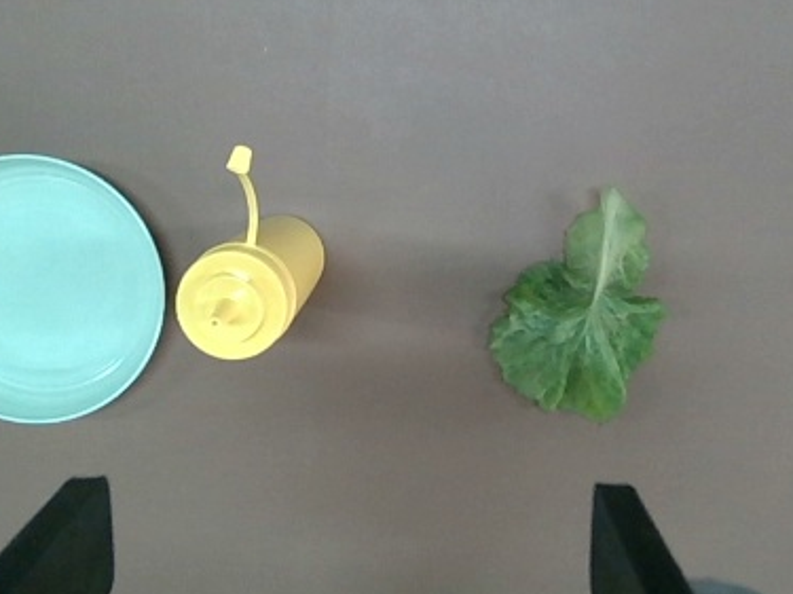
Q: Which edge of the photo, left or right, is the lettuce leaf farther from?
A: left
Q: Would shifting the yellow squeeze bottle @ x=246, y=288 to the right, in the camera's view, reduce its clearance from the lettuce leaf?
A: yes
